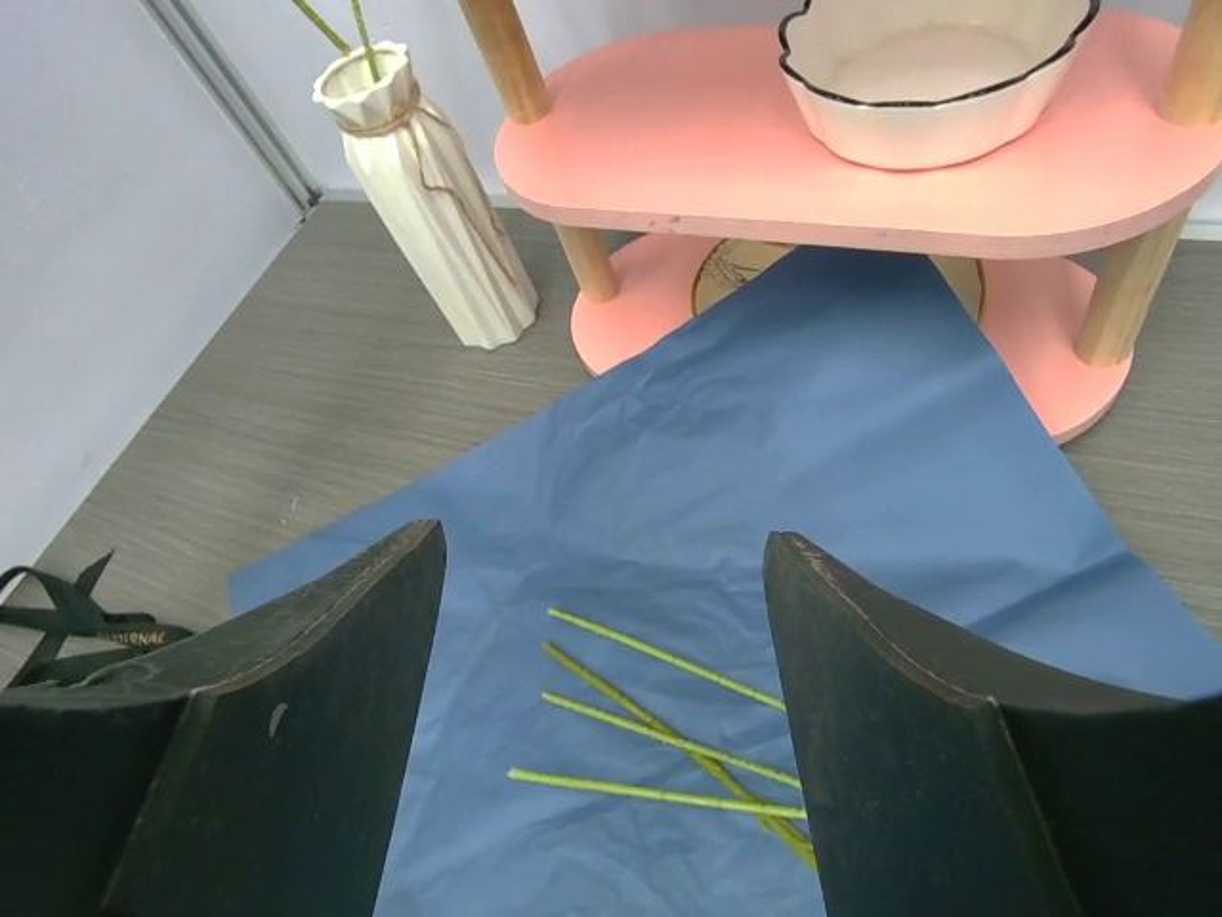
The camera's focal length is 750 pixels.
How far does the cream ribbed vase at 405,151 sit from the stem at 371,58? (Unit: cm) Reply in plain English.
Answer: The straight-line distance between the stem at 371,58 and the cream ribbed vase at 405,151 is 6.5 centimeters.
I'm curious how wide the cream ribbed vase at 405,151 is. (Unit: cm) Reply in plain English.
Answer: To fit around the cream ribbed vase at 405,151, the fingers should spread 7.5 centimeters.
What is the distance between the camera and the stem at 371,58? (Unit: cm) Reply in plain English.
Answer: In camera coordinates, the stem at 371,58 has a depth of 49.8 centimeters.
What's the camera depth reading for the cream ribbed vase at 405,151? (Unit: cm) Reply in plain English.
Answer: The z-distance from the camera to the cream ribbed vase at 405,151 is 50.4 centimeters.
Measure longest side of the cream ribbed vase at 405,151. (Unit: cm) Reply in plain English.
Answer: The estimate for the length of the cream ribbed vase at 405,151 is 24.3 centimeters.
